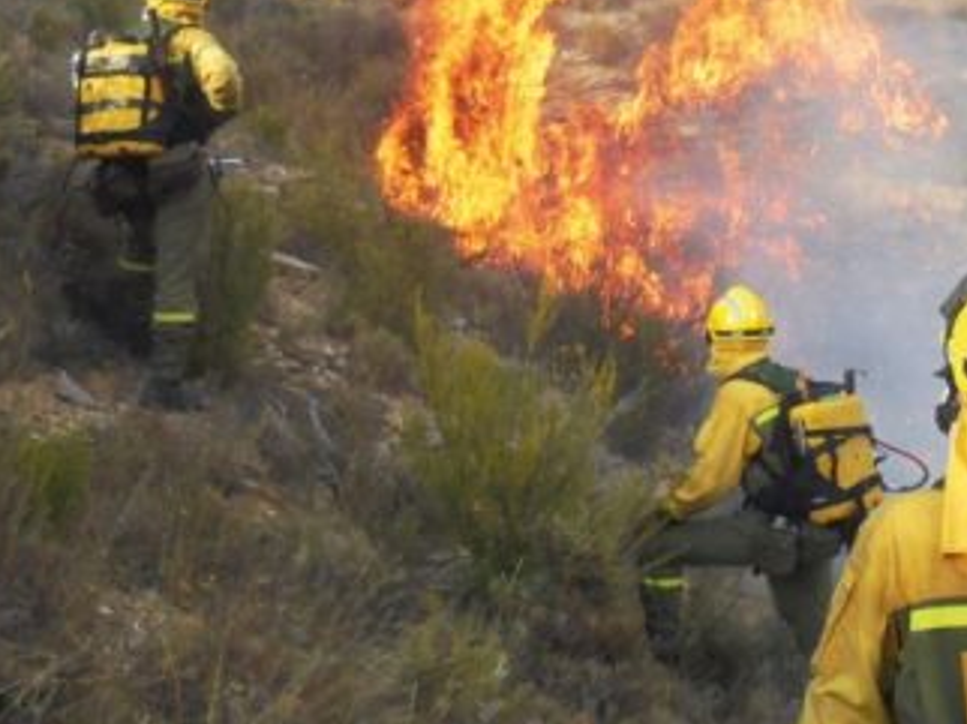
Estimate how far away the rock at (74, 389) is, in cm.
510.2
